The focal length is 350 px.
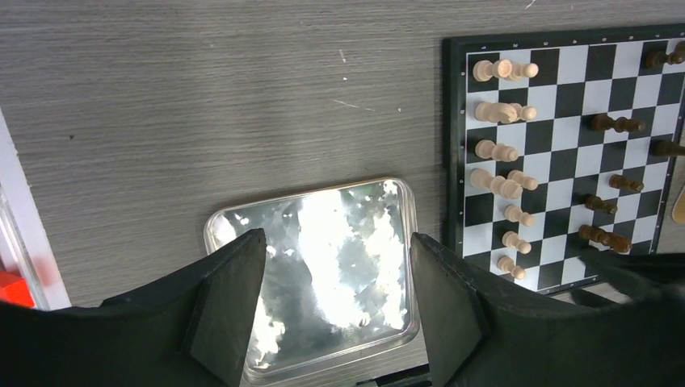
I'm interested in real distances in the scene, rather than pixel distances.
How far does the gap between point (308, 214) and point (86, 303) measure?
197 mm

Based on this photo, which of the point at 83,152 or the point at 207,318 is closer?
the point at 207,318

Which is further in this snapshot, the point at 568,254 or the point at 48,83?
the point at 568,254

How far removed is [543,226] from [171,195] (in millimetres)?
360

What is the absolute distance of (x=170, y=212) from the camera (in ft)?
0.928

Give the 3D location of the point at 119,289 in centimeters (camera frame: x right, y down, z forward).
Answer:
(-18.7, 7.9, 28.9)

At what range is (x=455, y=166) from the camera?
0.320 meters

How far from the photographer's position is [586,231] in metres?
0.372

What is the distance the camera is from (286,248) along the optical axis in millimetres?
314

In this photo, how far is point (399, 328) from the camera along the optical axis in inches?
14.62

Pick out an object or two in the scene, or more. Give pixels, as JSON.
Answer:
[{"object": "silver tray", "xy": [242, 222]}]

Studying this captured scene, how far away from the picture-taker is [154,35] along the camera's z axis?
248mm

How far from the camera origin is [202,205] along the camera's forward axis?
288 mm

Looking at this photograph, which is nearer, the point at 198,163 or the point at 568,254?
the point at 198,163

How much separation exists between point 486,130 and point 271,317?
0.265 metres

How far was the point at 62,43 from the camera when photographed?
0.236 metres

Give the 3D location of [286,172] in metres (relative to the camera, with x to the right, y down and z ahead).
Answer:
(-0.048, -0.018, 0.298)

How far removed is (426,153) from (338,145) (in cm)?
8.5
